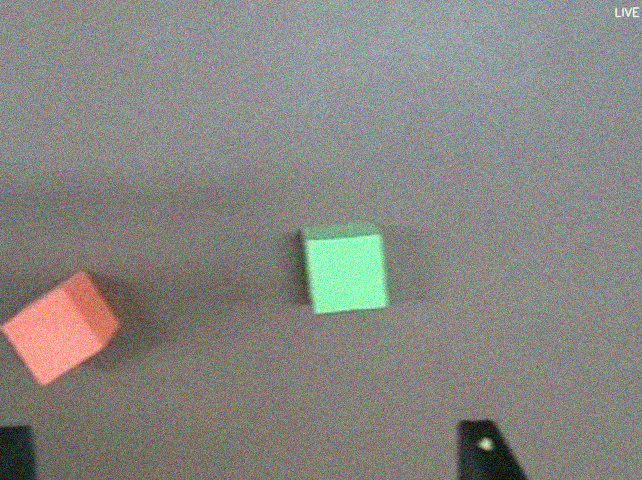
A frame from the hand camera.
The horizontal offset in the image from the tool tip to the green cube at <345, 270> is 5.3 cm to the right.
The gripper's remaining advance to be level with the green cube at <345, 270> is 39.6 cm.
